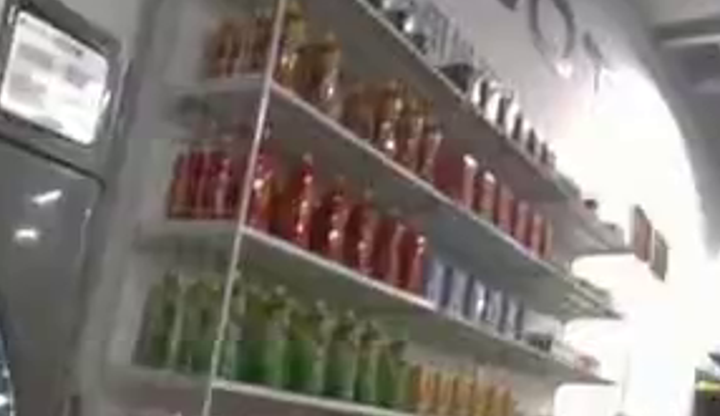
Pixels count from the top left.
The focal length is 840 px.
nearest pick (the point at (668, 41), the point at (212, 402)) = The point at (212, 402)
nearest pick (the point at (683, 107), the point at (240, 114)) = The point at (240, 114)
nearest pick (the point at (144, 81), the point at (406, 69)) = The point at (144, 81)
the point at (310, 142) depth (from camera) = 2.08 m
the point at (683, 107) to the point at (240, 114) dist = 5.46 m
